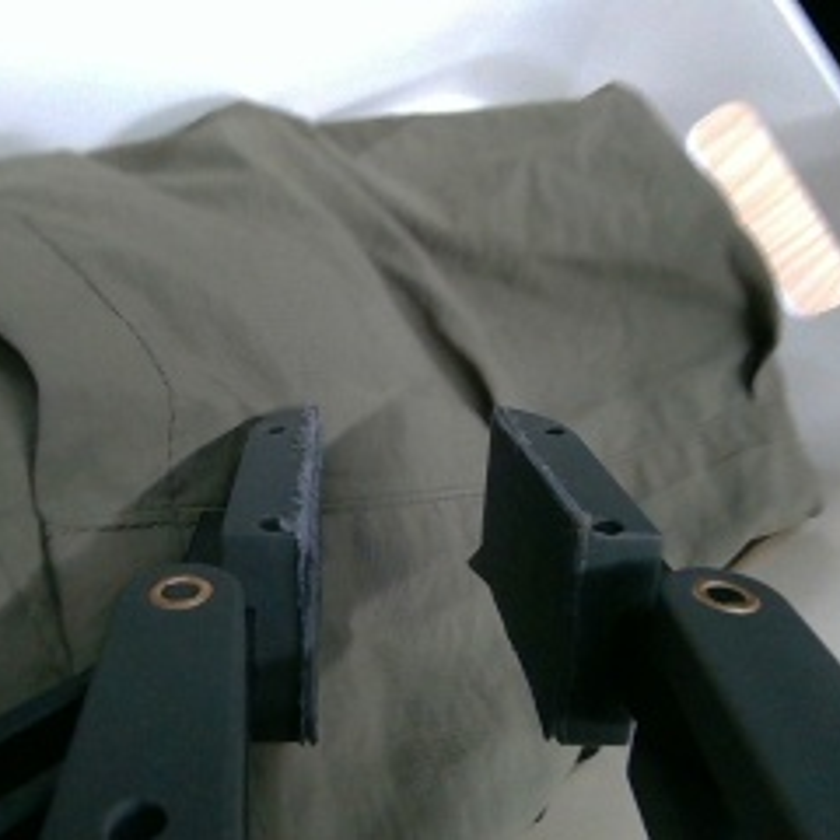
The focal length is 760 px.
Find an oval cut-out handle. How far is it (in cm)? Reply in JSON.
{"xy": [771, 208], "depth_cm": 22.8}
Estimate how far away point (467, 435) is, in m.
0.144
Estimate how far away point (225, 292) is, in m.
0.101
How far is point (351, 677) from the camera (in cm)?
9.2
